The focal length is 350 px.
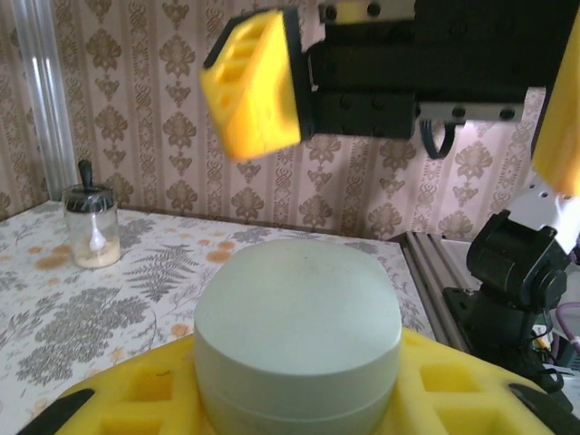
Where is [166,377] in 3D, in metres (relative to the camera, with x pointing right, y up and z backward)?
(-0.024, -0.030, -0.066)

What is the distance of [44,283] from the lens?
460mm

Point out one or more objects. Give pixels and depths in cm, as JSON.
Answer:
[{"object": "small jar", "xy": [91, 227], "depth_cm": 48.2}]

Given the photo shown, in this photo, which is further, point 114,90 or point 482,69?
point 114,90

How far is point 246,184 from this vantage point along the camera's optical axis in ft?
2.348

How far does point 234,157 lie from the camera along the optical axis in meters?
0.124

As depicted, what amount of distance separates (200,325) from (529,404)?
0.055 metres

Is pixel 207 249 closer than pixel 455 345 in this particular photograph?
No

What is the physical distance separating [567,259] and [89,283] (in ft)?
1.855

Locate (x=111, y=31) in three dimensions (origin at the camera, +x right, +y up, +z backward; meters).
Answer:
(-0.331, 0.339, -0.635)

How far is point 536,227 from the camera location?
1.149 feet

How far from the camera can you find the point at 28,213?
0.652 m

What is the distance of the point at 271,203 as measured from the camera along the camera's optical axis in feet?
2.380

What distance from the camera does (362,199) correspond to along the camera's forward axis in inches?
27.57

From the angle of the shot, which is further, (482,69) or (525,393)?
(482,69)

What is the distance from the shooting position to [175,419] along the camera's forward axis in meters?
0.054

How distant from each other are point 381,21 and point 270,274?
0.438ft

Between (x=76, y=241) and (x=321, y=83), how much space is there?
1.492 ft
